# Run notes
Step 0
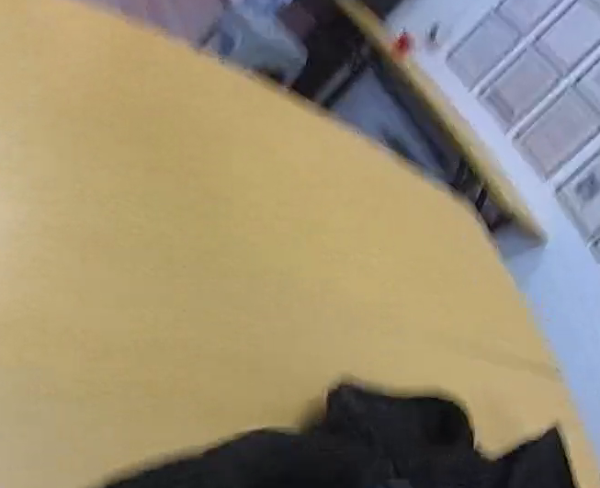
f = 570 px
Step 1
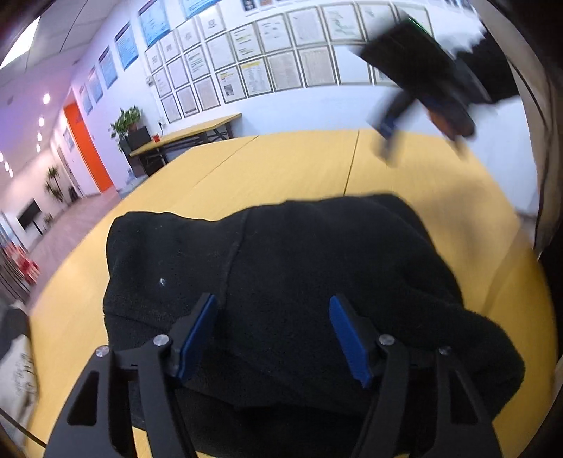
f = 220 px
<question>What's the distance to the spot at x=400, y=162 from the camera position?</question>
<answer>426mm</answer>
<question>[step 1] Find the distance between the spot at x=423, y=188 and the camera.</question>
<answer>342mm</answer>
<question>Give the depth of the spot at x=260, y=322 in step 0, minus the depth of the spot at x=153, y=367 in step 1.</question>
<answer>356mm</answer>
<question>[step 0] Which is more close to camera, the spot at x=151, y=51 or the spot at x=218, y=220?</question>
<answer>The spot at x=218, y=220</answer>
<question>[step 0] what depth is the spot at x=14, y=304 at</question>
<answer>272mm</answer>
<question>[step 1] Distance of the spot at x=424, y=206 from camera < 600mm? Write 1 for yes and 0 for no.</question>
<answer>1</answer>
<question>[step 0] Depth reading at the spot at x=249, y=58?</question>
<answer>2434mm</answer>
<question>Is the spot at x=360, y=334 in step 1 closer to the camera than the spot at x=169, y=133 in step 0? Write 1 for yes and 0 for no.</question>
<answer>1</answer>
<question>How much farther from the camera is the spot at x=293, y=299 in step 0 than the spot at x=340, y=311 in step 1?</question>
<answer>358mm</answer>
